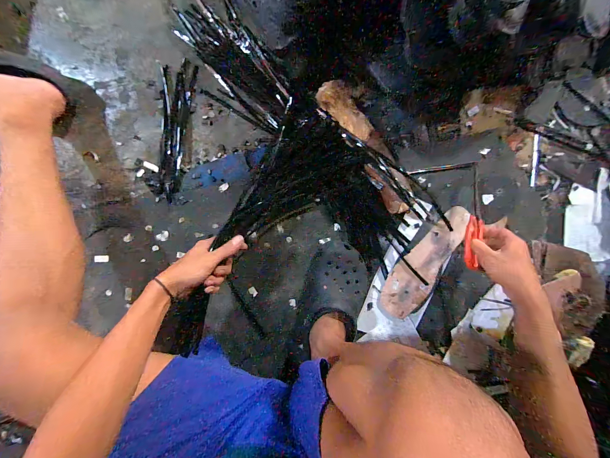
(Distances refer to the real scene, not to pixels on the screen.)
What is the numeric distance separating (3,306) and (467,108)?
2.586ft

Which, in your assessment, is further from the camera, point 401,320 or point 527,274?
point 401,320

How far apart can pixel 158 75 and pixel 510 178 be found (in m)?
0.73

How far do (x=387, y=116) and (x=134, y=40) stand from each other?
1.591 feet

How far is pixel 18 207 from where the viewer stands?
1.229 ft

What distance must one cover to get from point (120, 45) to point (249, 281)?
49.2 cm

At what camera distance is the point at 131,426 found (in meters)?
0.33

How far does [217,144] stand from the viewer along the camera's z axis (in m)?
0.52

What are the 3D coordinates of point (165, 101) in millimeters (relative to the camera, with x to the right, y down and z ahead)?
(-259, -236, 493)

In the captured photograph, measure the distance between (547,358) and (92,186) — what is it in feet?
2.57

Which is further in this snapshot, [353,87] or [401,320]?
[401,320]

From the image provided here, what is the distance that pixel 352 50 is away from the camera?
0.46 meters

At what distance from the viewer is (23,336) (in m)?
0.34

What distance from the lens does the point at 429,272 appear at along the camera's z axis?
21.01 inches

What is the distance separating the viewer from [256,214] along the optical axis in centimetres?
51.9

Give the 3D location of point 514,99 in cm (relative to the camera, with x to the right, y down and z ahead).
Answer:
(40.7, -25.2, 51.7)

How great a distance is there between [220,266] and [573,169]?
0.75m

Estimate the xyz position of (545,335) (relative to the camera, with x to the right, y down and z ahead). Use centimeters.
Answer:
(32.5, 14.4, 35.8)

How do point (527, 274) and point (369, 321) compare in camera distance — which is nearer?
point (527, 274)

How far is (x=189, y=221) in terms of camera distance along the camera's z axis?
0.52 metres

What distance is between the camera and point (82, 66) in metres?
0.47
